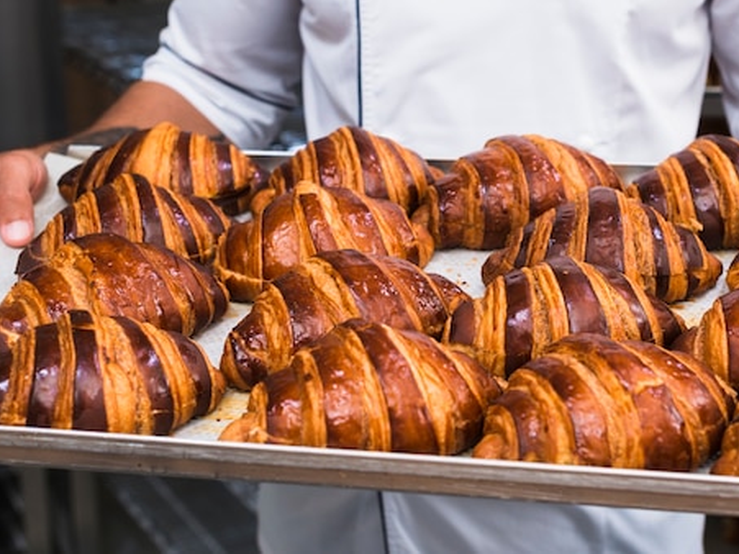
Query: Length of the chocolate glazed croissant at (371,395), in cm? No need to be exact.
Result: Approx. 13 cm
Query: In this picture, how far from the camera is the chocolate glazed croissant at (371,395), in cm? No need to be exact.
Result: Approx. 112 cm
